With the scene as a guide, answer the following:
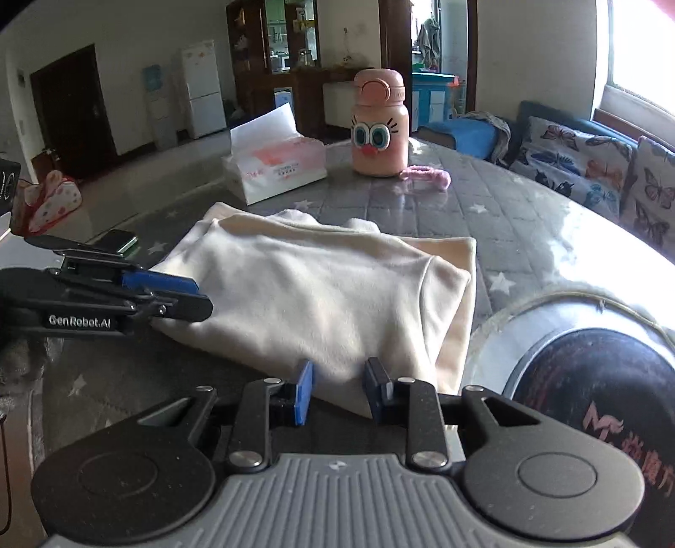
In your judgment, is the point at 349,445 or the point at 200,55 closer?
the point at 349,445

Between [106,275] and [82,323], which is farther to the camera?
[106,275]

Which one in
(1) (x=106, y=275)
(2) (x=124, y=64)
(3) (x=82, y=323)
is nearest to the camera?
(3) (x=82, y=323)

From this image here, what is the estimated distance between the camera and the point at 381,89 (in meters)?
0.329

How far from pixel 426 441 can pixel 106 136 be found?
16.560 feet

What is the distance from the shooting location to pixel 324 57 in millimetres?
2395

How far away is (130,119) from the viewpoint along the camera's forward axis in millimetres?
3206

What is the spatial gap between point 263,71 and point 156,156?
1.908 m

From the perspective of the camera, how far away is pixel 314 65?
2336 mm

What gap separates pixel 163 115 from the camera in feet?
11.286

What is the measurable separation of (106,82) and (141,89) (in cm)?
57.9

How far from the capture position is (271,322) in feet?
0.621

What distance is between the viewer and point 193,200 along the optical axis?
0.406 metres

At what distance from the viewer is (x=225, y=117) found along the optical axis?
3804 mm

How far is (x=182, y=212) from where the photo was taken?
1.252ft

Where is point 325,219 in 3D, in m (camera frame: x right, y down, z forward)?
(-0.012, -0.078, 0.331)

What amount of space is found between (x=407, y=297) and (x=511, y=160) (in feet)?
5.102

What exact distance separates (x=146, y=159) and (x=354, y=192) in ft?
14.798

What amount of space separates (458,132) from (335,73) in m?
1.473

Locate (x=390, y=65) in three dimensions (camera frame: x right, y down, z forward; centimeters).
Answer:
(42.9, -182.0, 200.9)

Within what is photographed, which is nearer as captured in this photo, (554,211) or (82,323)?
(82,323)

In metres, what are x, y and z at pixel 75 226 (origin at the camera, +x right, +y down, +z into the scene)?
(-2.668, -0.674, 2.320)

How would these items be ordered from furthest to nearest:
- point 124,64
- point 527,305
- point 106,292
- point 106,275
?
point 124,64 → point 527,305 → point 106,275 → point 106,292
